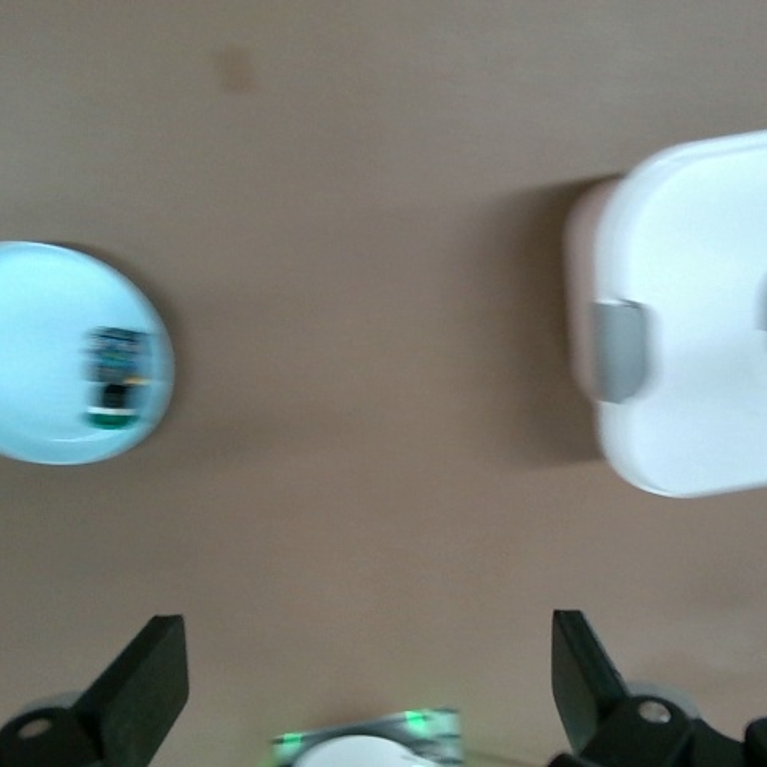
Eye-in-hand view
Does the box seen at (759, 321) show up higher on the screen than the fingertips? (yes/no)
yes
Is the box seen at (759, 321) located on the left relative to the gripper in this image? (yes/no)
no
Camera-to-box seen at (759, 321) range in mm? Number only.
391
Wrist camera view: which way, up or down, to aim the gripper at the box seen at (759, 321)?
up
